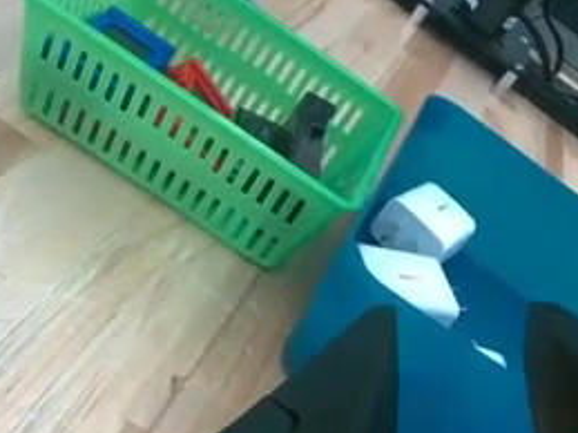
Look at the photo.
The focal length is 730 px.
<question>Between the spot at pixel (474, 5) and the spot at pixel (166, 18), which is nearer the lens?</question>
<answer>the spot at pixel (166, 18)</answer>
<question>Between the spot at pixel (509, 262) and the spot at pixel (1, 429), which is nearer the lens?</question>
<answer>the spot at pixel (1, 429)</answer>
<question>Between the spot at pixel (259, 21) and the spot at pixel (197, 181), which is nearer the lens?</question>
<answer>the spot at pixel (197, 181)</answer>
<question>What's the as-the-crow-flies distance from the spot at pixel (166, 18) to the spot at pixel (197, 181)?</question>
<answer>118 millimetres</answer>
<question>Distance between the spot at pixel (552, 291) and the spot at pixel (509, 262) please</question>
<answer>31 millimetres</answer>
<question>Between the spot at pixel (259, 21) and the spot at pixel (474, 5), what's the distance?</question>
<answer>404 millimetres</answer>
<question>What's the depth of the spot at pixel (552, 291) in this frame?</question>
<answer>412 millimetres</answer>
